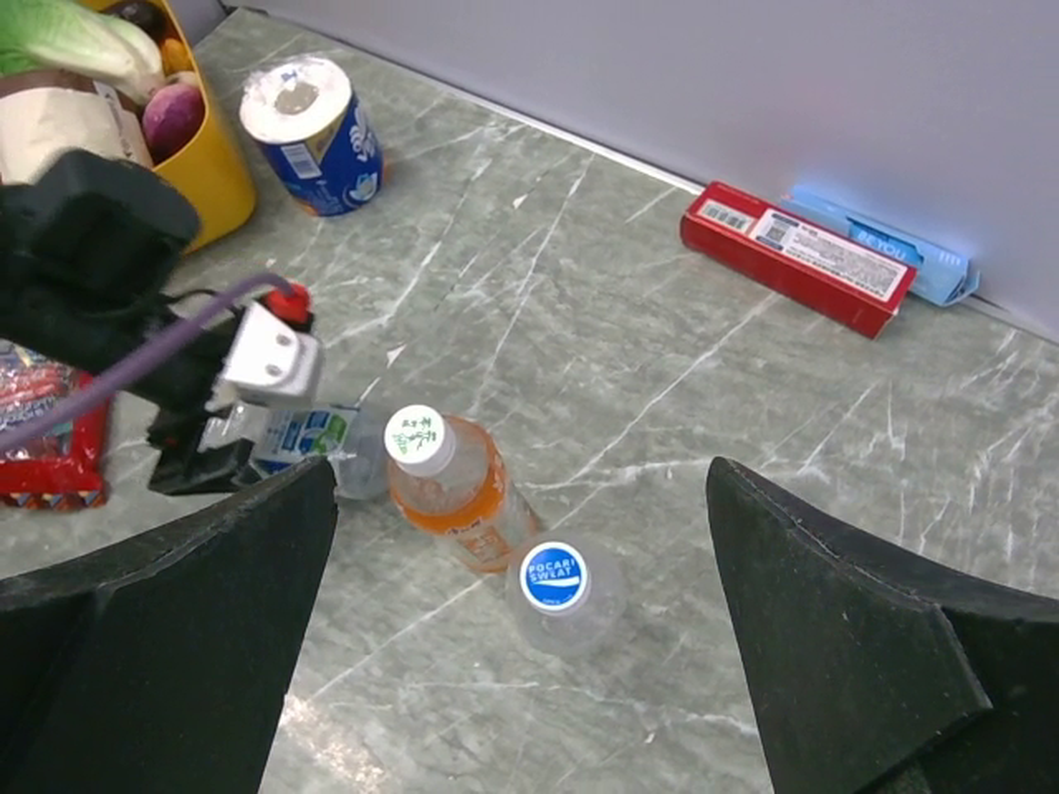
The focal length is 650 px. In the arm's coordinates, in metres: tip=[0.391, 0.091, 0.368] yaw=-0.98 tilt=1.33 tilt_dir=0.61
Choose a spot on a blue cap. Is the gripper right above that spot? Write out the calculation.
Blue cap: at (553, 574)
Where the gripper would land: (568, 584)
Gap right in the picture: about -0.007 m
Gap up in the picture: about 0.004 m
Picture right, in the arm's axes = (cos(yaw), sin(yaw)) = (cos(-0.98), sin(-0.98)) = (0.557, -0.830)
Picture up, in the arm's axes = (-sin(yaw), cos(yaw)) = (0.830, 0.557)
Move = gap right * picture right + gap up * picture up = -0.007 * (0.557, -0.830) + 0.004 * (0.830, 0.557) = (-0.001, 0.008) m
New position = tip + move = (0.391, 0.091) + (-0.001, 0.008) = (0.390, 0.099) m
Length of the move = sqrt((-0.001)^2 + 0.008^2) = 0.008 m
Lined up (within 0.02 m)? 0.008 < 0.02, so yes
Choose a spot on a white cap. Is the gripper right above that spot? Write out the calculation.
White cap: at (421, 439)
Where the gripper would land: (568, 584)
Gap right in the picture: about -0.066 m
Gap up in the picture: about 0.065 m
Picture right, in the arm's axes = (cos(yaw), sin(yaw)) = (cos(-0.98), sin(-0.98)) = (0.557, -0.830)
Picture up, in the arm's axes = (-sin(yaw), cos(yaw)) = (0.830, 0.557)
Move = gap right * picture right + gap up * picture up = -0.066 * (0.557, -0.830) + 0.065 * (0.830, 0.557) = (0.017, 0.091) m
New position = tip + move = (0.391, 0.091) + (0.017, 0.091) = (0.408, 0.182) m
Length of the move = sqrt(0.017^2 + 0.091^2) = 0.093 m
Lined up (within 0.02 m)? 0.093 >= 0.02, so no
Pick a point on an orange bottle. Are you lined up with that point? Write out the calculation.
Orange bottle: at (454, 492)
Where the gripper would land: (568, 584)
Gap right in the picture: about -0.058 m
Gap up in the picture: about 0.050 m
Picture right, in the arm's axes = (cos(yaw), sin(yaw)) = (cos(-0.98), sin(-0.98)) = (0.557, -0.830)
Picture up, in the arm's axes = (-sin(yaw), cos(yaw)) = (0.830, 0.557)
Move = gap right * picture right + gap up * picture up = -0.058 * (0.557, -0.830) + 0.050 * (0.830, 0.557) = (0.009, 0.076) m
New position = tip + move = (0.391, 0.091) + (0.009, 0.076) = (0.400, 0.167) m
Length of the move = sqrt(0.009^2 + 0.076^2) = 0.077 m
Lined up (within 0.02 m)? 0.077 >= 0.02, so no
